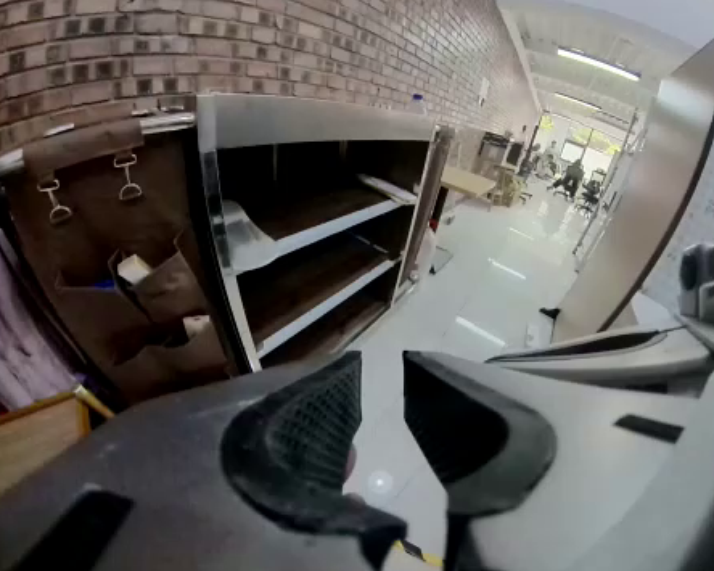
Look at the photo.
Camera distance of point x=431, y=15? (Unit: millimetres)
936 mm

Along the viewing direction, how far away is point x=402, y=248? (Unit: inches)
42.6 in

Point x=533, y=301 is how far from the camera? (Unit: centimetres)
176.3 cm

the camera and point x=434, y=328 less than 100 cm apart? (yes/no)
no

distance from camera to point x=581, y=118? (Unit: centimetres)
324.9 cm

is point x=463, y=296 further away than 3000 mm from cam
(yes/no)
no

